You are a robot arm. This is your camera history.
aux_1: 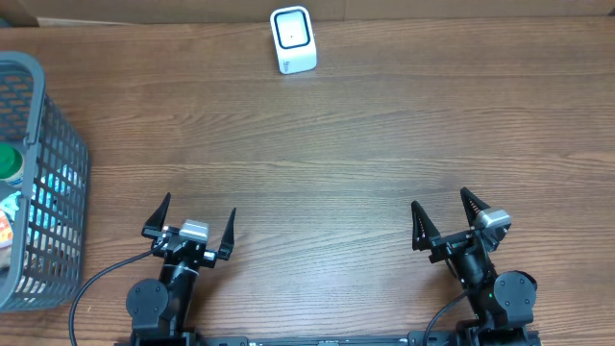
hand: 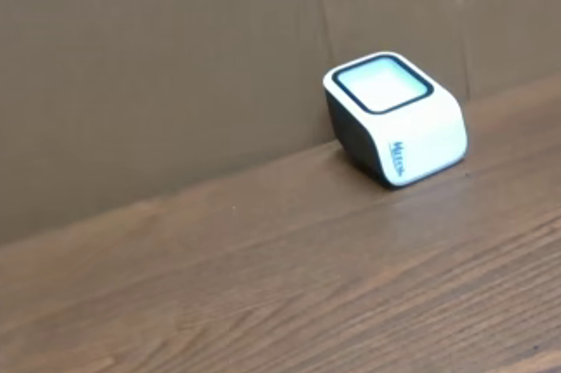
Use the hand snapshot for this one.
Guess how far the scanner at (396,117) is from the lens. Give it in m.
0.491
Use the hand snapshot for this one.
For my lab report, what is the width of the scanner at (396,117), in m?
0.111
